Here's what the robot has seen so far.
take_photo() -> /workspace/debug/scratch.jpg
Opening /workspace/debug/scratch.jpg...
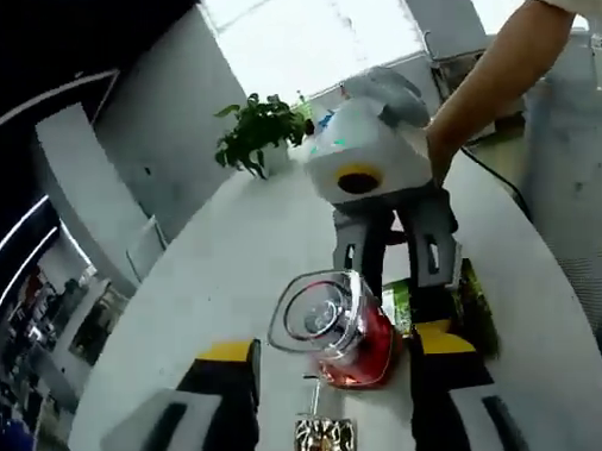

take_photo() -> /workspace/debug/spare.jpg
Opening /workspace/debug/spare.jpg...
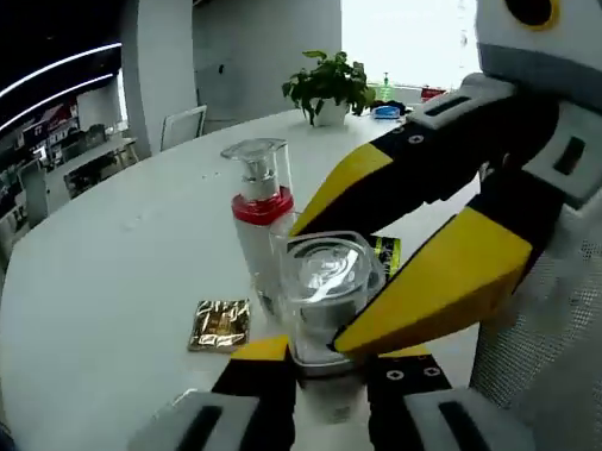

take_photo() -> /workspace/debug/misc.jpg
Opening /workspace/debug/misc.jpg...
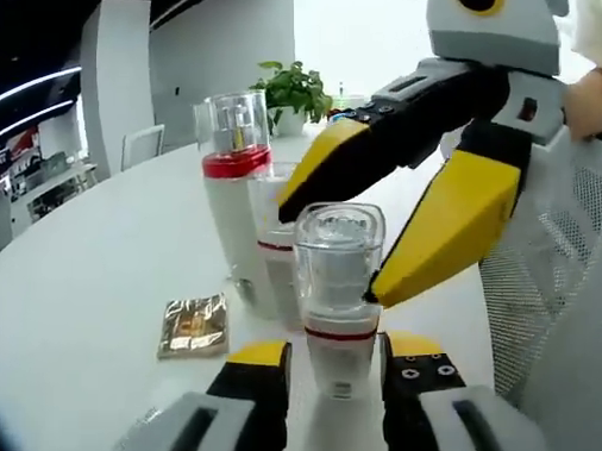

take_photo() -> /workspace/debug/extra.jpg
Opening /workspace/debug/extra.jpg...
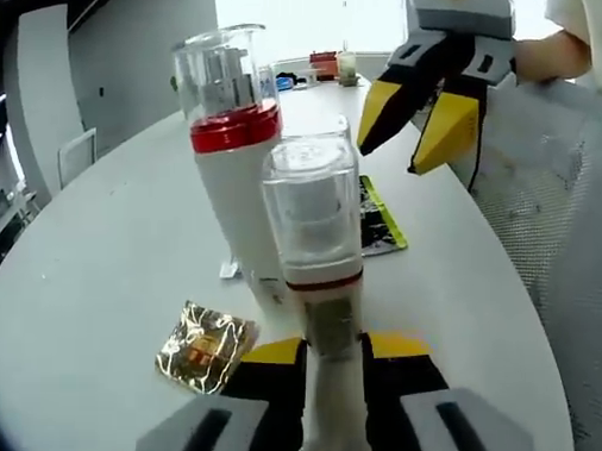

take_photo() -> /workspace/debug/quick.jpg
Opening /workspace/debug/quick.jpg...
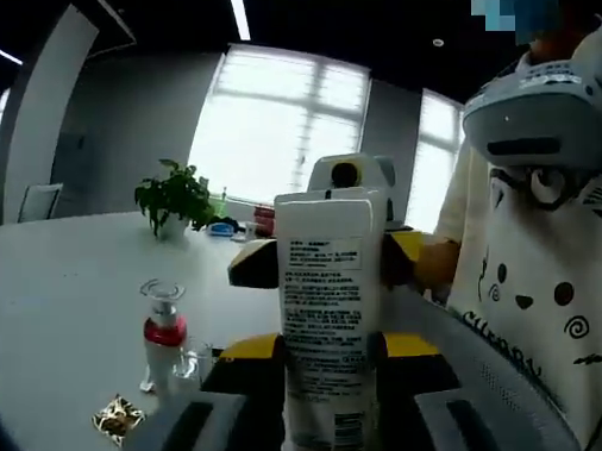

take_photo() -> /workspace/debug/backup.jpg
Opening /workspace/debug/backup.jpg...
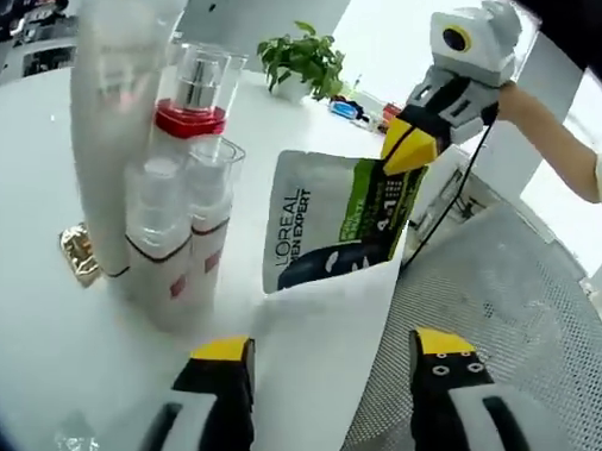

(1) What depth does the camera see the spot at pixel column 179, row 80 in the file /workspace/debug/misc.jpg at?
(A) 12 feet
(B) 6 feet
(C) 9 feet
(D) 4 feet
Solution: C
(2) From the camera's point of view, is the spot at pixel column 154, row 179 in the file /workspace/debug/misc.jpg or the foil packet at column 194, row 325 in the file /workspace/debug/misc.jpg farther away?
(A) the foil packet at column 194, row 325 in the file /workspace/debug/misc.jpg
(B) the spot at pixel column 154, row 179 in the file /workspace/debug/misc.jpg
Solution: B
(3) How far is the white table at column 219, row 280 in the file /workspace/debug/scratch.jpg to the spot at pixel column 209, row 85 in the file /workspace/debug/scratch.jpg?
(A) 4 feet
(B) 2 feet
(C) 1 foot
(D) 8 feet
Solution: D
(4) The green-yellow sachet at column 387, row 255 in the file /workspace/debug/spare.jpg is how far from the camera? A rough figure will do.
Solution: 1 foot
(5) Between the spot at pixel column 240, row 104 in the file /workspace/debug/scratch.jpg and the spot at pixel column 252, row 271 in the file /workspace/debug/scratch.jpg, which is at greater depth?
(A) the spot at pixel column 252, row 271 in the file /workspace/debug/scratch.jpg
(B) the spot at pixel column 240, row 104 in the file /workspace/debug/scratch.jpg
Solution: B
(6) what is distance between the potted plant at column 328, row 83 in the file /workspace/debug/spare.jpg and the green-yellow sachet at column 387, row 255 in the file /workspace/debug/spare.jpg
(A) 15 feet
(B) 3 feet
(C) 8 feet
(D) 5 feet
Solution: B
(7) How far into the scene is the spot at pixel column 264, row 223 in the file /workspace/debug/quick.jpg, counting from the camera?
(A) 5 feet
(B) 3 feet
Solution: A
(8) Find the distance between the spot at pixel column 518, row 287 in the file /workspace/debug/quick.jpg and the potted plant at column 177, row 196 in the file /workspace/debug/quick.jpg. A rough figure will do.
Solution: 4 feet
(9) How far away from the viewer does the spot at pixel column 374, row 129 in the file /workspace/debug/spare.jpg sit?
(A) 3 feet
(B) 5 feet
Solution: A
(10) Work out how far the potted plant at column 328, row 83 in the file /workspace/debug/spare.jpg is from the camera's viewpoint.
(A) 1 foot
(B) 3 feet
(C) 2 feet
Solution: B
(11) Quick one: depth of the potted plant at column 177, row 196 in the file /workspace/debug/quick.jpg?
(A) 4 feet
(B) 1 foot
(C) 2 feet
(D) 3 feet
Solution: D
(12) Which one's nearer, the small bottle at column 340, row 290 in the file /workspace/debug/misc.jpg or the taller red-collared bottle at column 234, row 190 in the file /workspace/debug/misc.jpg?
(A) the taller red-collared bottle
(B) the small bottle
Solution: B
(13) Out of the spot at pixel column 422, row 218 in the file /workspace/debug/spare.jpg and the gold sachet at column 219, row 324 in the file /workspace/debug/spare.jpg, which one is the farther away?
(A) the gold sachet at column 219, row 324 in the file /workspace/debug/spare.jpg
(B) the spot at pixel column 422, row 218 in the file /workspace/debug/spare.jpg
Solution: B
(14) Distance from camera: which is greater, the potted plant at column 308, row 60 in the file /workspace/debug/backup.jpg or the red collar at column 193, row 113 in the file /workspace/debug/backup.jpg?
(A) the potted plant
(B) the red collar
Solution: A
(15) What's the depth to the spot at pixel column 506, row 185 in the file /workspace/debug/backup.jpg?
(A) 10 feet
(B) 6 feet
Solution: B
